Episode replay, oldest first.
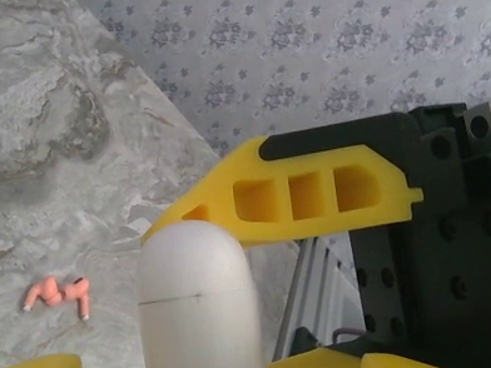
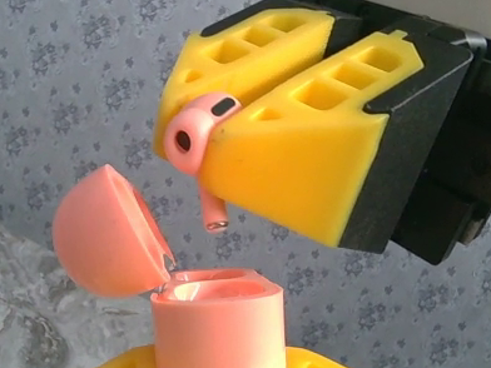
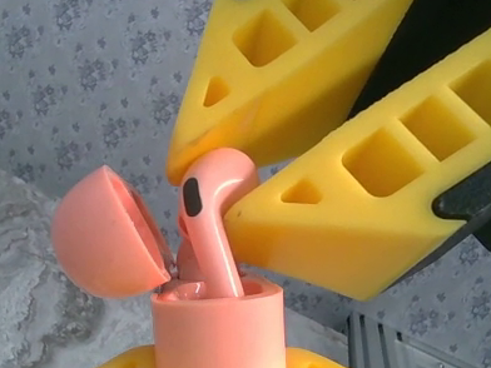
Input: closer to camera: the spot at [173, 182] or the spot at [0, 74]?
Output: spot at [173, 182]
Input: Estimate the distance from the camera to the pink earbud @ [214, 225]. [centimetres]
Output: 7.9
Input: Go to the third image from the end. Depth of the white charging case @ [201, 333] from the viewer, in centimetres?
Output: 7.8
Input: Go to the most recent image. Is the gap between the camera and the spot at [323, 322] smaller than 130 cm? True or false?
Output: True
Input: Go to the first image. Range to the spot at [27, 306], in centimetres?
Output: 33.4
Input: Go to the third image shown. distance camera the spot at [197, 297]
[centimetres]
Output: 7.6
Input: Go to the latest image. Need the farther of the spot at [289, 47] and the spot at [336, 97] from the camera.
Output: spot at [336, 97]
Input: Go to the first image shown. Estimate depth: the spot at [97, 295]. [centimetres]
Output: 39.5
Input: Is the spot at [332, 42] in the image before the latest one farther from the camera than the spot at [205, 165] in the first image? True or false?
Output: False
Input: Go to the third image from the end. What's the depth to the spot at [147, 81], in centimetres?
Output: 64.6
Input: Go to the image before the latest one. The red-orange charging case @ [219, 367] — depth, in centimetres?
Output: 6.9
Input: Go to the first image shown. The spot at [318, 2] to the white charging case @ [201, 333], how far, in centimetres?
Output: 63.0
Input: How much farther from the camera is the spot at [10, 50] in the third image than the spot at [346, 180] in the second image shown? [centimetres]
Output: 58.0
